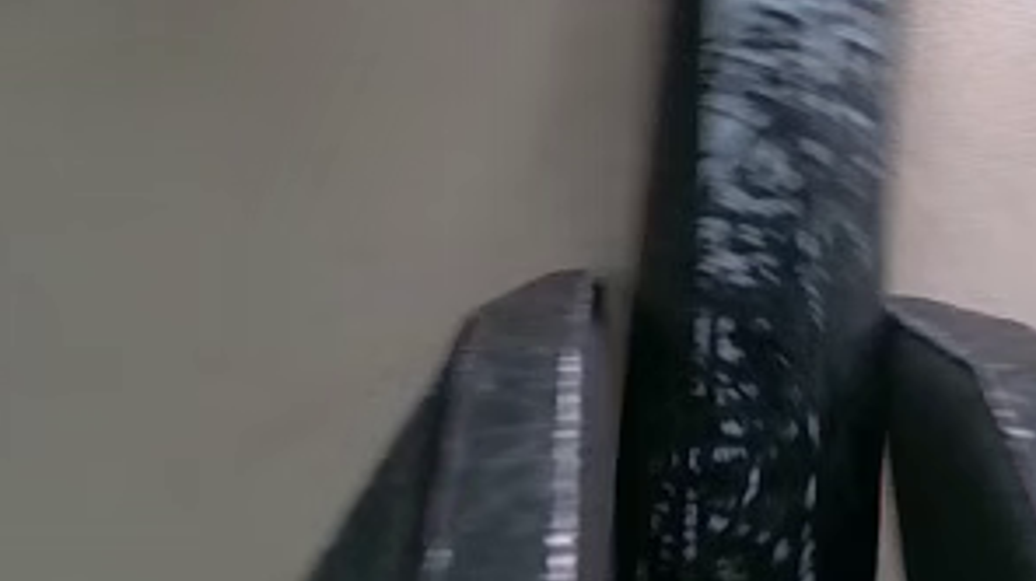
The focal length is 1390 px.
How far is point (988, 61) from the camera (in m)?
0.113
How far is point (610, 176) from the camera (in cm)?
10.9
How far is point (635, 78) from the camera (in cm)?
11.1
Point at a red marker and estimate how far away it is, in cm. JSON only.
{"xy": [771, 141], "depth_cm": 9.4}
